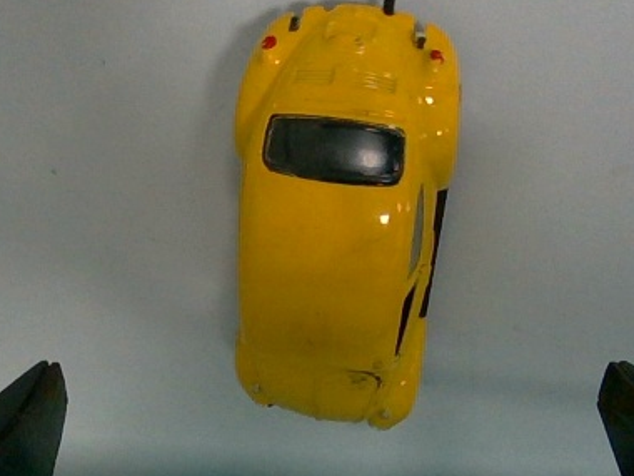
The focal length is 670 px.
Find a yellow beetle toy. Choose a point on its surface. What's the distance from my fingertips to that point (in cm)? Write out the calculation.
Where the fingertips would meet: pixel (319, 367), depth ≈ 10.2 cm
Yellow beetle toy: pixel (337, 236), depth ≈ 12.3 cm
Ahead = object depth − fingertip depth = 12.3 − 10.2 = 2.1 cm
Right of the fingertips ≈ 0.5 cm
Down from the fingertips ≈ -2.0 cm
Straight-line distance = √(ahead² + right² + down²) = √(2.1² + 0.5² + (-2.0)²) = 2.9 cm
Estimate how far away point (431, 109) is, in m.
0.121
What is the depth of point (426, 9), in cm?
13.9
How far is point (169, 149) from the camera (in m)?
0.168
